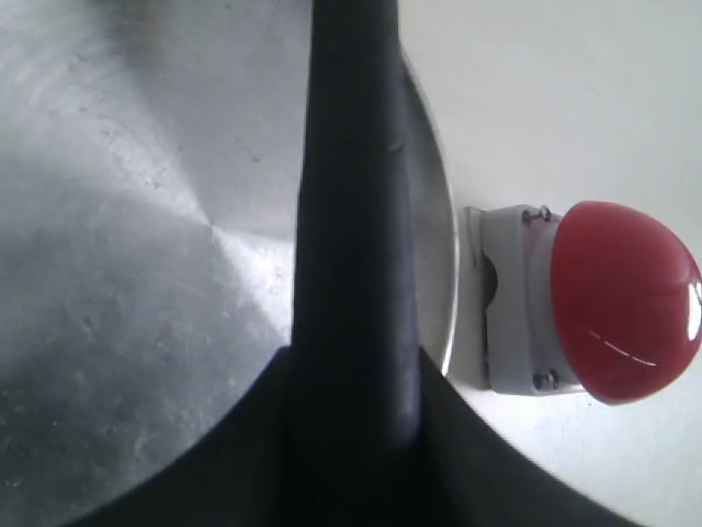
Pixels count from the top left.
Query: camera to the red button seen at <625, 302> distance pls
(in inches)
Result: 8.5
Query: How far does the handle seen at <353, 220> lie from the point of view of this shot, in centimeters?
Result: 8.4
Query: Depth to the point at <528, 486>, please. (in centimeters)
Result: 6.5
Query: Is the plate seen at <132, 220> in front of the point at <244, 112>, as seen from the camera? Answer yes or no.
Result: Yes
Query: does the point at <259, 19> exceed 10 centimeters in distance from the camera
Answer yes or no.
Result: Yes
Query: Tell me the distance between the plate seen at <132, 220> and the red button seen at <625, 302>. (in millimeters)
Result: 185
